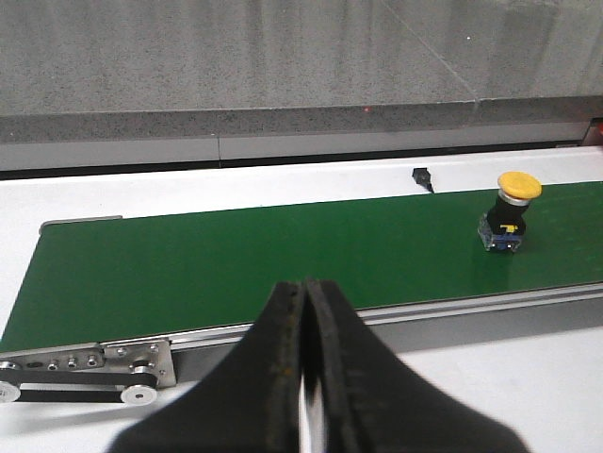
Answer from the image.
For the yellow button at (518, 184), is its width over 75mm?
No.
